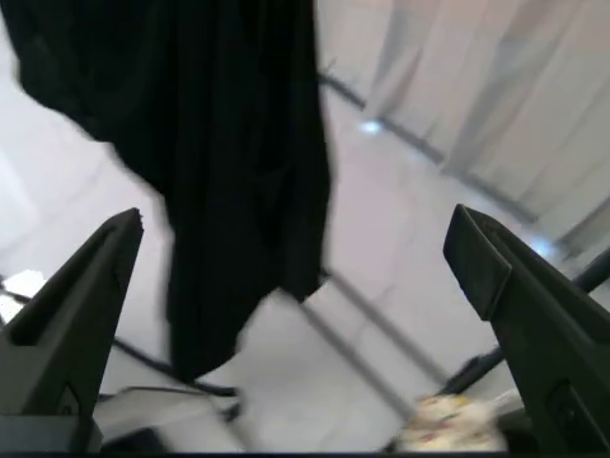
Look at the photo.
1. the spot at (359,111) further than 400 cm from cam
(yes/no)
No.
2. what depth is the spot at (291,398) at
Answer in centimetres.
102.4 cm.
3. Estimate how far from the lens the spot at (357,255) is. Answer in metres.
1.335 m.
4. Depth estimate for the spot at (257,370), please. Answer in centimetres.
105.4 cm.
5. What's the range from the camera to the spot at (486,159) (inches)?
61.1 in.
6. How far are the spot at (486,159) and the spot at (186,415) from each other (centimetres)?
132.5 cm.
